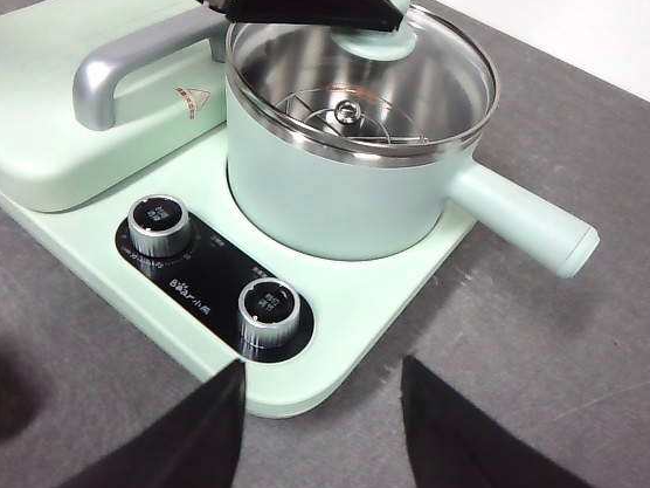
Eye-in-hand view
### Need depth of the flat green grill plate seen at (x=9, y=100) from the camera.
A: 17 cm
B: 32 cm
B

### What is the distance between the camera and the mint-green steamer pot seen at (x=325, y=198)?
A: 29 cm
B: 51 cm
A

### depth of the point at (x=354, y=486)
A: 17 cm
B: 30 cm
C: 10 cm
B

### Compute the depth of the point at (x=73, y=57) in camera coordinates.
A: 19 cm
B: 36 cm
B

